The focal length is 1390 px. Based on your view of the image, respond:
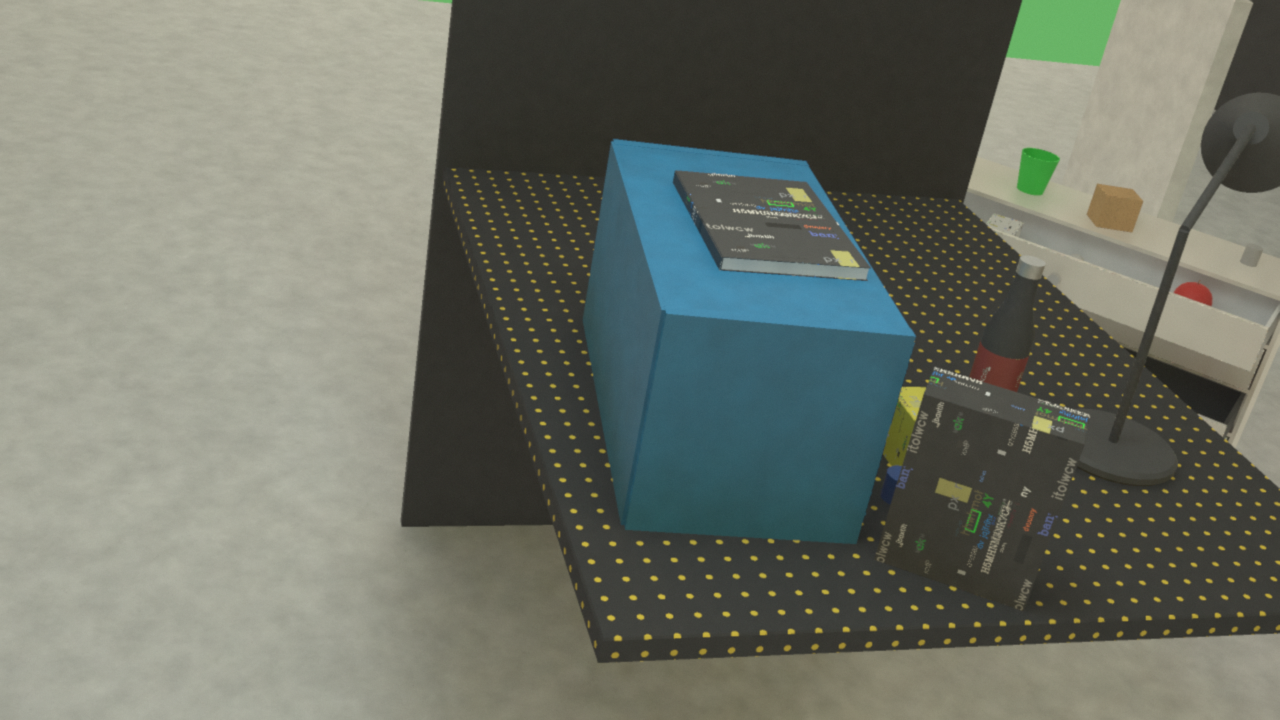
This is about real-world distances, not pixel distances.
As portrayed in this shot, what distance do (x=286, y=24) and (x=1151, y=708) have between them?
13.089ft

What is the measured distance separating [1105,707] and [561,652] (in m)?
0.96

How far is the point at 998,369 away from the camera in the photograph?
1.67 meters

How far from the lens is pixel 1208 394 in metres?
2.99

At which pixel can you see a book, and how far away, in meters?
[768,227], 1.499 meters

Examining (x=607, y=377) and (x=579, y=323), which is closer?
(x=607, y=377)

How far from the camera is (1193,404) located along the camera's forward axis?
301.1 cm

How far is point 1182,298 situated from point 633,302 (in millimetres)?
1668

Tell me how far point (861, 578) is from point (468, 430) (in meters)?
1.20

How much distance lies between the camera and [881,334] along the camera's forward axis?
1.34 meters

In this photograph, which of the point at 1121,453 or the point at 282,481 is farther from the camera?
the point at 282,481

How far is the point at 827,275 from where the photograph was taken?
1.44 m

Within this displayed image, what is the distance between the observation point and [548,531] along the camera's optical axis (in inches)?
102.88

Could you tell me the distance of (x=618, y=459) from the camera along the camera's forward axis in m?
1.47

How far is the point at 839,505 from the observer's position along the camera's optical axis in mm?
1439

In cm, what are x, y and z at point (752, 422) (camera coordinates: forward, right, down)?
(137.6, 11.2, 6.2)

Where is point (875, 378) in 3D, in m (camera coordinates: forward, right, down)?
(1.368, 0.232, 0.018)

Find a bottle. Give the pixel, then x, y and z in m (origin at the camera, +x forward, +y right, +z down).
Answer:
(1010, 330), at (1.650, 0.440, -0.035)

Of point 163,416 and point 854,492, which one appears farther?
point 163,416
